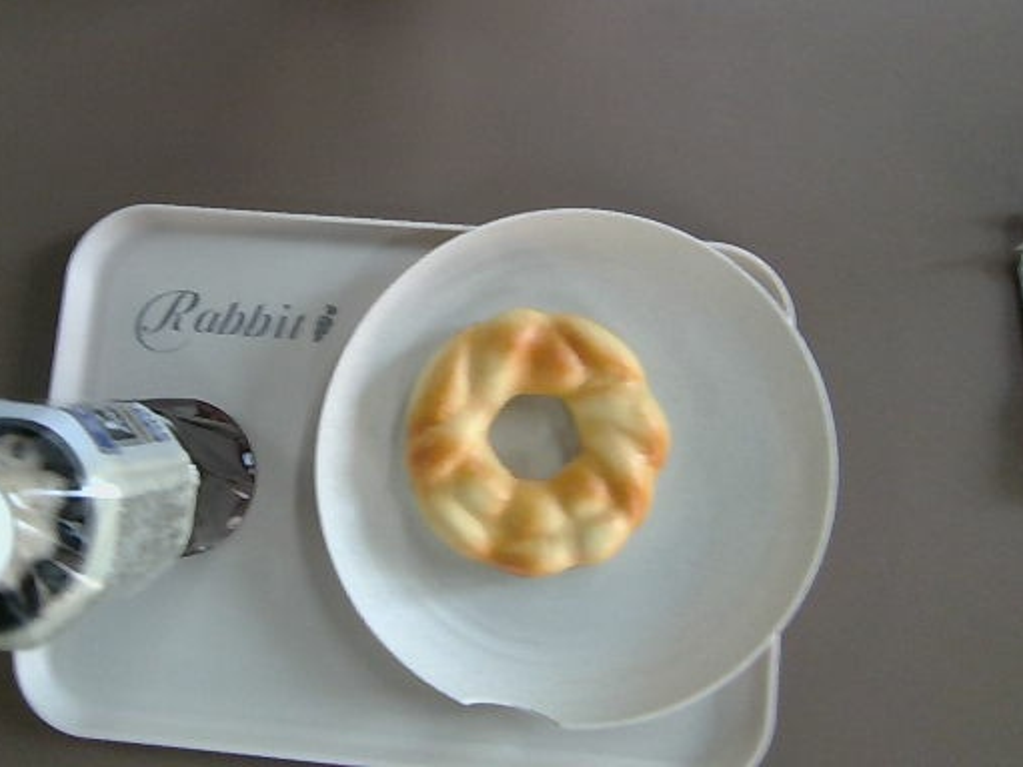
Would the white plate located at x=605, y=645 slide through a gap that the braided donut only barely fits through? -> no
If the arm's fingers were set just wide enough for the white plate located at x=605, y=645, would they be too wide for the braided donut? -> yes
